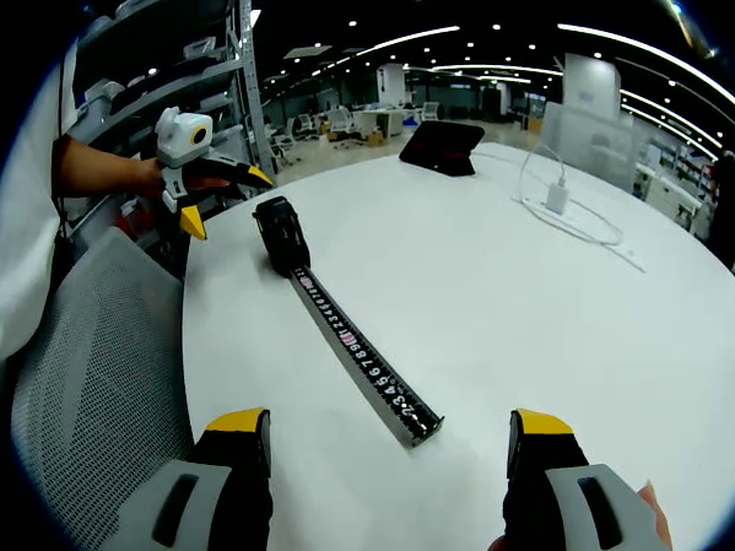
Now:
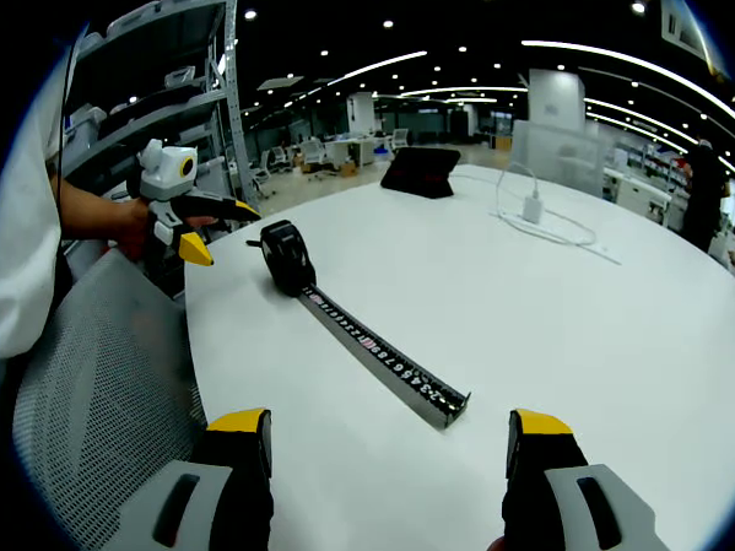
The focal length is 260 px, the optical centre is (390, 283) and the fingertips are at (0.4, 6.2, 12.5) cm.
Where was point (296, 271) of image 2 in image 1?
[291, 250]
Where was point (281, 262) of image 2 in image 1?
[274, 240]
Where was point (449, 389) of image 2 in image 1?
[424, 406]
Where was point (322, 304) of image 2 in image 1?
[310, 289]
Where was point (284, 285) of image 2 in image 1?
[276, 265]
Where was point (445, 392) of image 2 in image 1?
[419, 409]
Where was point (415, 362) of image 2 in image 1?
[393, 368]
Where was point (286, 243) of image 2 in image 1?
[278, 222]
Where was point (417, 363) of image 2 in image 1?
[395, 370]
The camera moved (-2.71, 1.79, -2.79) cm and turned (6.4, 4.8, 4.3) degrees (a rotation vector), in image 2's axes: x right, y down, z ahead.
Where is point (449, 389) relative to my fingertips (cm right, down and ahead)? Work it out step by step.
In image 1: (424, 406)
Lens distortion: small
Without the rotation = (424, 406) rotated by (-6.4, -4.8, -4.3) degrees = (414, 440)
Parallax in y = 440 - 389 = 51 px
Pixels from centre = 440 - 283 = 157 px
Depth = (focal length · move down - pixels from centre · move ahead) / parallax = (260 · 1.79 - 157 · (-2.79)) / 51 = (465.4 - (-438.03)) / 51 = 903.43 / 51 = 17.7 cm
Right of the camera ≈ 4.4 cm
Down from the camera ≈ 7.9 cm
From the fingertips = (right, down, depth) - fingertips = (4.4, 7.9, 17.7) - (0.4, 6.2, 12.5) = (4.0, 1.7, 5.2) cm
Would the fingertips close on that exact spot? no
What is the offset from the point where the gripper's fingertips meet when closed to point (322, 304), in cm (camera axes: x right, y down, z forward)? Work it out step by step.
In image 1: (310, 289)
Lens distortion: small
Without the rotation = (310, 289) rotated by (-6.4, -4.8, -4.3) degrees = (286, 326)
Parallax in x = 286 - 322 = -36 px
Pixels from centre = 286 - 390 = -104 px
Depth = (focal length · move right - pixels from centre · move ahead) / parallax = (260 · (-2.71) - (-104) · (-2.79)) / (-36) = (-704.6 - 290.16) / (-36) = -994.76 / (-36) = 27.6 cm
Right of the camera ≈ -7.5 cm
Down from the camera ≈ 2.4 cm
From the fingertips = (right, down, depth) - fingertips = (-7.5, 2.4, 27.6) - (0.4, 6.2, 12.5) = (-7.9, -3.8, 15.1) cm
Would the fingertips close on that exact spot? no
